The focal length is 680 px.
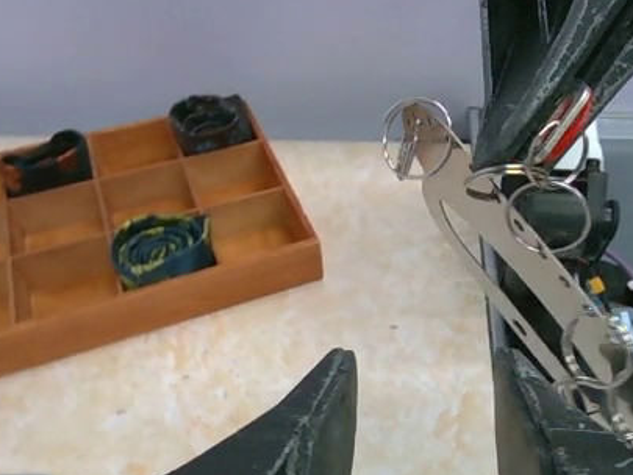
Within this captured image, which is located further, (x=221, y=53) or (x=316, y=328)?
(x=221, y=53)

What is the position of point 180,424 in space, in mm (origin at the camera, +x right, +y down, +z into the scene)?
(-106, 149, 550)

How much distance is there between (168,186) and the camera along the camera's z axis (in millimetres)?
726

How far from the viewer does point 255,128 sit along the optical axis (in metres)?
0.756

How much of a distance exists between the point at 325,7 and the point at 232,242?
28.7cm

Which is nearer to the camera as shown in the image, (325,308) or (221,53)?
(325,308)

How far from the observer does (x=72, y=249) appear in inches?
25.59

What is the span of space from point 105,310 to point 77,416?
88mm

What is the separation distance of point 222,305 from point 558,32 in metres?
0.499

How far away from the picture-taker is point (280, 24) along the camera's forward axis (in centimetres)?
79.0

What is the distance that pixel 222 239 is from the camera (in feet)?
2.253

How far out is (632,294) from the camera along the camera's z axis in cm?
59.4

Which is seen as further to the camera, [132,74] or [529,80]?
[132,74]

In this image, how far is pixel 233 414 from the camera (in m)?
0.550

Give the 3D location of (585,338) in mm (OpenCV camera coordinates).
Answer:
(72, 27, 172)

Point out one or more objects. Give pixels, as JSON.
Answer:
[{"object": "keyring", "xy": [554, 216]}]

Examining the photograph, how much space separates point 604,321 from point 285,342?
0.451m

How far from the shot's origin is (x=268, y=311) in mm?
629
